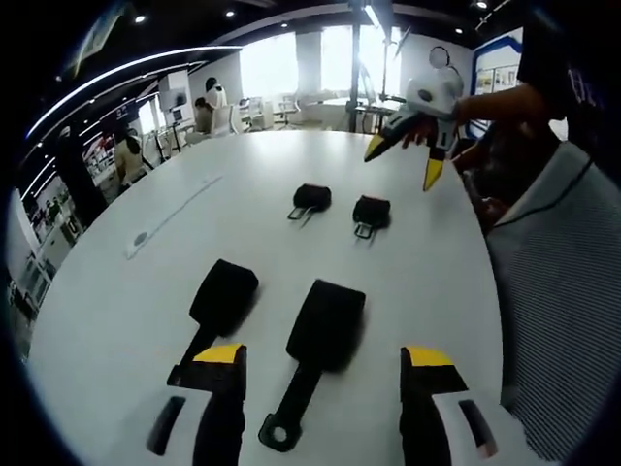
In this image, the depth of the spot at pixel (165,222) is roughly 12 in.
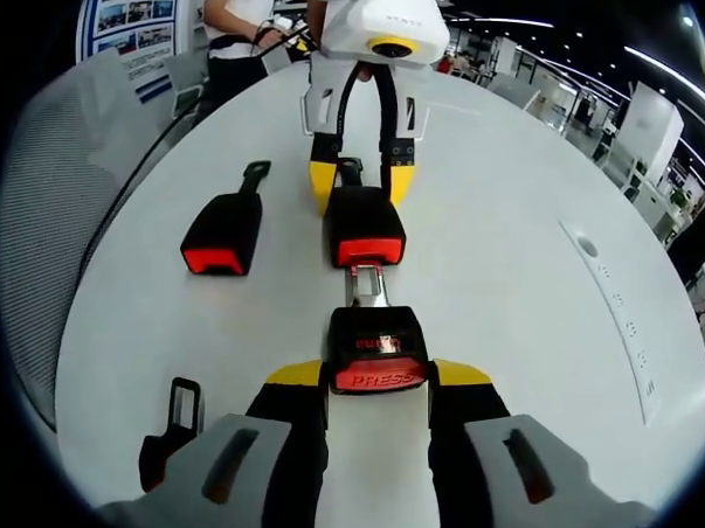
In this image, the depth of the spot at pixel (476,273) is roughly 7 in.
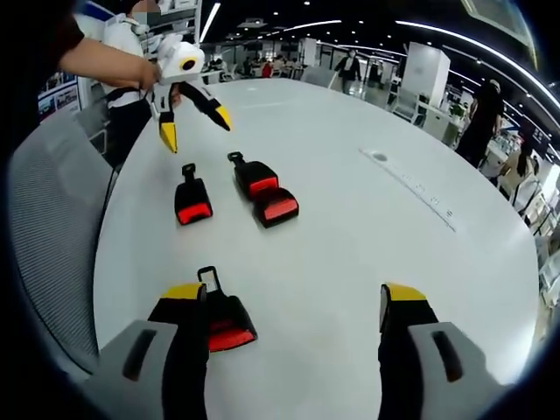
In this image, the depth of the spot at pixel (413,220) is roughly 10 in.
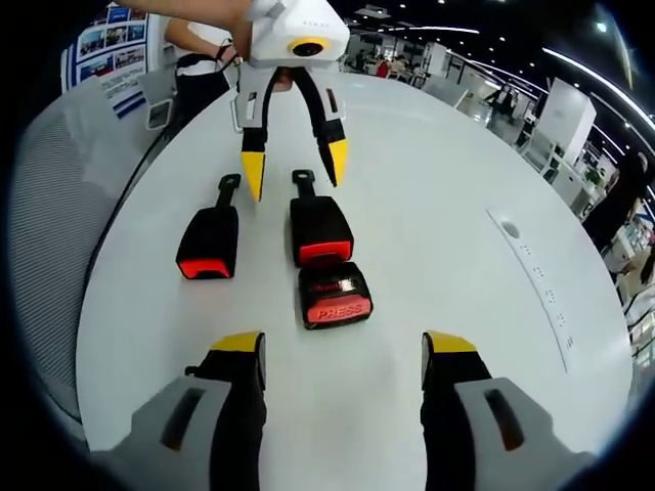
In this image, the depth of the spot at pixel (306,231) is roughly 7 in.
